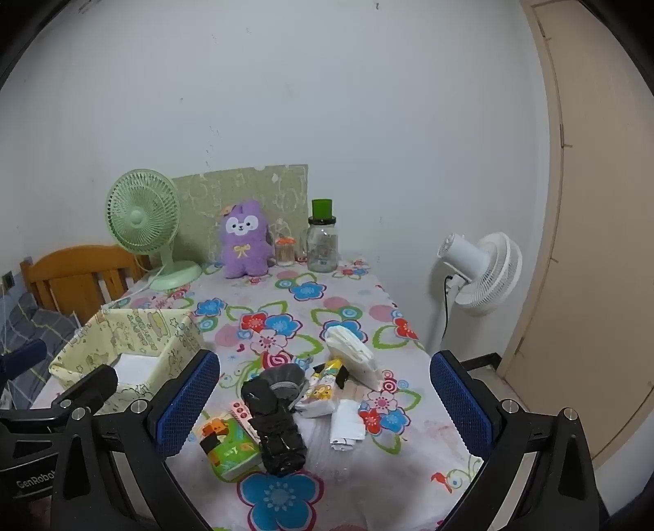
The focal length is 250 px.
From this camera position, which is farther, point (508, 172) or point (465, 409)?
point (508, 172)

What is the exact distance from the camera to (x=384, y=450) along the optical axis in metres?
0.225

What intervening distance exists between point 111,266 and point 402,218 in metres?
1.042

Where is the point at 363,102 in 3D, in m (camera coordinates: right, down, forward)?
(0.114, -0.532, 0.615)

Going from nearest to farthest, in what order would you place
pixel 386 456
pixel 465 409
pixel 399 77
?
pixel 465 409 → pixel 386 456 → pixel 399 77

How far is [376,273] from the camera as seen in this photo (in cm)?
85.4

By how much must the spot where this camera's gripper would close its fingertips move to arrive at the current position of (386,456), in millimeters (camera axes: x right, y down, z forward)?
(65, 155, 89)

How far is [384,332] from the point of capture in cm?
42.8

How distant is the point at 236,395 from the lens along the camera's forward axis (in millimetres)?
299

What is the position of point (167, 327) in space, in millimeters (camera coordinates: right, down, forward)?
(-232, 71, 313)

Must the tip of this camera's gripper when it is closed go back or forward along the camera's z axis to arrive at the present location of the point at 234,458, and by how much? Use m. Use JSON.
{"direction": "forward", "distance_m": 0.063}

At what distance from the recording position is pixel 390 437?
0.241m

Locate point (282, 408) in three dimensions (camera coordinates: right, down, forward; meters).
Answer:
(-0.045, 0.137, 0.240)

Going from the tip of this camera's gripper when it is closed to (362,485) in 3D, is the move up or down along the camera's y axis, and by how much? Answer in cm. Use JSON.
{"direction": "down", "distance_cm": 17.0}

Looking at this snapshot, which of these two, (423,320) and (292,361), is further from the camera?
(423,320)

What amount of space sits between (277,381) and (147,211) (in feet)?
1.602

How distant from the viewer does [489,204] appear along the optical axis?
790mm

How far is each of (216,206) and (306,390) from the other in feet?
2.063

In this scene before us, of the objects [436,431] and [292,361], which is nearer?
[436,431]

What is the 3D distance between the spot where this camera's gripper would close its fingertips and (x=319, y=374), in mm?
197

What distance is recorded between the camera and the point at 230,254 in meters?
0.628

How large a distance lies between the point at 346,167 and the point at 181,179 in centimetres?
51.3

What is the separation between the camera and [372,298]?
1.764ft

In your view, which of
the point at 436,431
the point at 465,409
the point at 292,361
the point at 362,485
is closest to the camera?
the point at 465,409

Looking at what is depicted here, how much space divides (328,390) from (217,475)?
162 mm

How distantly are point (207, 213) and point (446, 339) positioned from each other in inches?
42.90

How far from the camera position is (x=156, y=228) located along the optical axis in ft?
1.612
